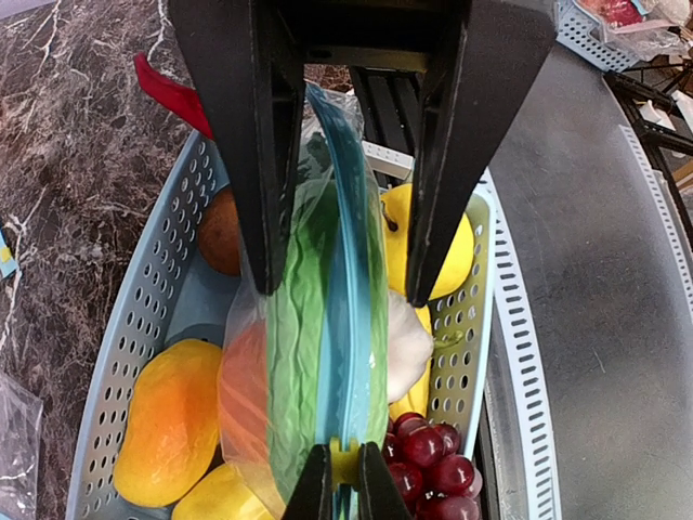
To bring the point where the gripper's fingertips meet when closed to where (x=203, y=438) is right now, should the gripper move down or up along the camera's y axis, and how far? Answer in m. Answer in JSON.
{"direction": "down", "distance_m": 0.051}

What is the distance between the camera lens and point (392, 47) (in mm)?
95

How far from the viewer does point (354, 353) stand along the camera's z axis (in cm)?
10.0

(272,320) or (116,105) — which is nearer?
(272,320)

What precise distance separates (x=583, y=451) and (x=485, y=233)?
252 millimetres

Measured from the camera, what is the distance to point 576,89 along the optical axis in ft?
1.497

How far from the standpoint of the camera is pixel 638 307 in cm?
34.5

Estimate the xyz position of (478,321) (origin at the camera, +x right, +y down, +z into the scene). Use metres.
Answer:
(0.086, 0.036, 0.214)

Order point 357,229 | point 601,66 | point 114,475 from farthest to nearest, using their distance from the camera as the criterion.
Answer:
1. point 601,66
2. point 114,475
3. point 357,229

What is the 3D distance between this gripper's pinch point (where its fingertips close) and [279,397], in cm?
2.6

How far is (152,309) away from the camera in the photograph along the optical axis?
0.697ft

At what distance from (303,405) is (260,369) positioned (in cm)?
2.5

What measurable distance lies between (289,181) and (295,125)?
1.8 cm

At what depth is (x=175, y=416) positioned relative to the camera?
0.188m

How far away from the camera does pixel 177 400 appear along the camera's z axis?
0.628ft

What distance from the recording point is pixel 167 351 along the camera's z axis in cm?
21.6

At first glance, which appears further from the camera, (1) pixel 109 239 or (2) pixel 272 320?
(1) pixel 109 239

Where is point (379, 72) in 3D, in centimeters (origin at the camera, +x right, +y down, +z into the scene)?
(4.7, -20.9, 37.2)

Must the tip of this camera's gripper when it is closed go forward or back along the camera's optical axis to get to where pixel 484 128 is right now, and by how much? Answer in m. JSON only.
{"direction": "back", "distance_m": 0.024}

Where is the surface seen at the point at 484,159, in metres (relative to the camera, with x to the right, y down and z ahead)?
(0.031, -0.021, 0.072)

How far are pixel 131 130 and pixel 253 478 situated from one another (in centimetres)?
32.0

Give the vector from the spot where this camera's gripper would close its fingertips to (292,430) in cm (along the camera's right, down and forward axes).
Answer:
(-1.5, -0.6, 0.6)

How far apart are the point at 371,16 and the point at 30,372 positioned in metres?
0.325

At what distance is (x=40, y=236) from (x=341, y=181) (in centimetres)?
29.4

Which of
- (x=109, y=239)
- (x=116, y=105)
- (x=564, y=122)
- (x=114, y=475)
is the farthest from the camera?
(x=564, y=122)

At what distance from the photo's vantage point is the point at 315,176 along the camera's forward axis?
12.4cm

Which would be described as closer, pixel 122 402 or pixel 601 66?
pixel 122 402
